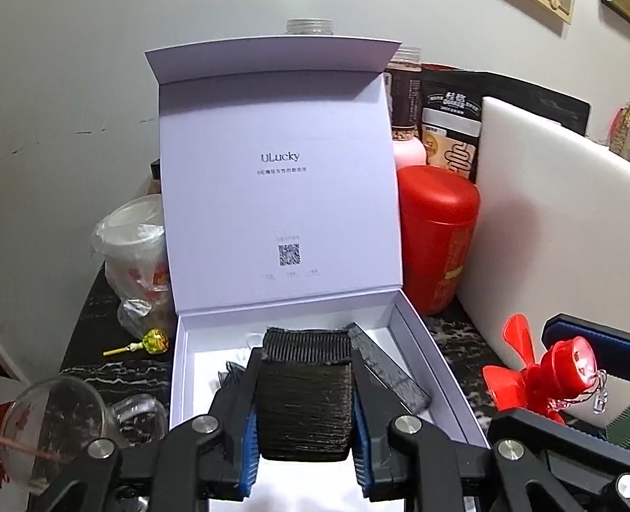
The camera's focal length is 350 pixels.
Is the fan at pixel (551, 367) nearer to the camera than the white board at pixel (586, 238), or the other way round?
fan
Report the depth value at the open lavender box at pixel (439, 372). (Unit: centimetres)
27.1
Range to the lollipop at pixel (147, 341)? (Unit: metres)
0.324
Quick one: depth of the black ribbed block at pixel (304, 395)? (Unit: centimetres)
8.5
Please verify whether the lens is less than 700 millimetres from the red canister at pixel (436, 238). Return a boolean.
true
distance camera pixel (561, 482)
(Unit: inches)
2.2
